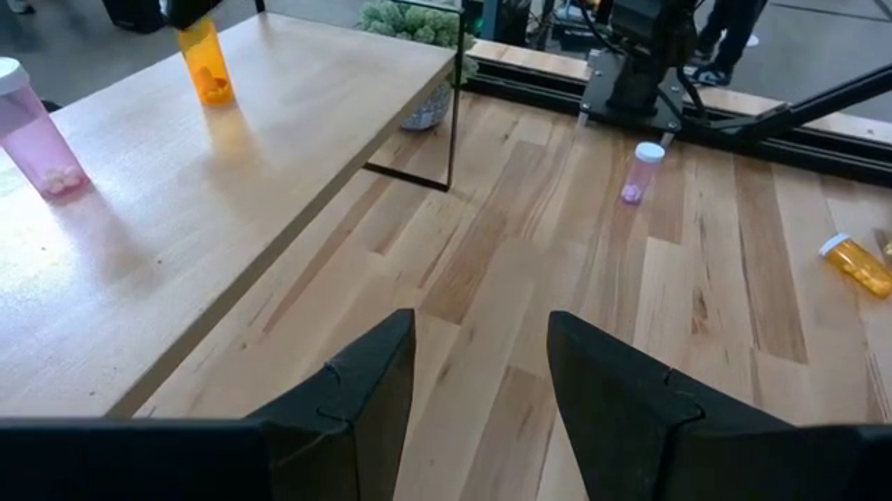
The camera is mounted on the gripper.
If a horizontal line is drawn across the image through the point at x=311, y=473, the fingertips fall above it.
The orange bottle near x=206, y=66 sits 28.1 centimeters from the gripper's fingertips.
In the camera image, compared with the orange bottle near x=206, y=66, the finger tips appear lower.
